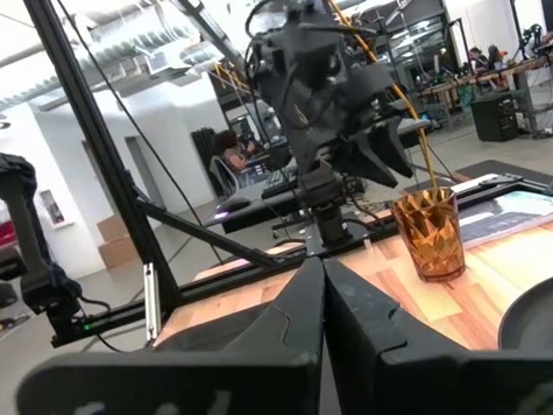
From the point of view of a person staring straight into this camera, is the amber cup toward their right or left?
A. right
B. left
B
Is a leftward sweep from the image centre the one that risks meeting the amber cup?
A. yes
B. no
B
